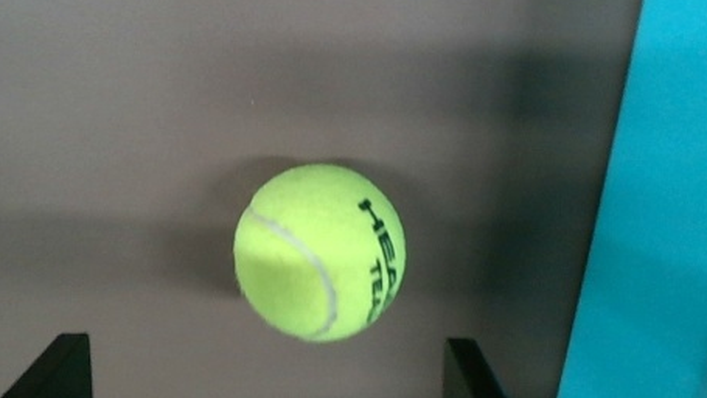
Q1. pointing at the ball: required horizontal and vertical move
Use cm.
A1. right 1.4, up 2.2

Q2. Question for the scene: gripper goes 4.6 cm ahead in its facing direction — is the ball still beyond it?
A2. No.

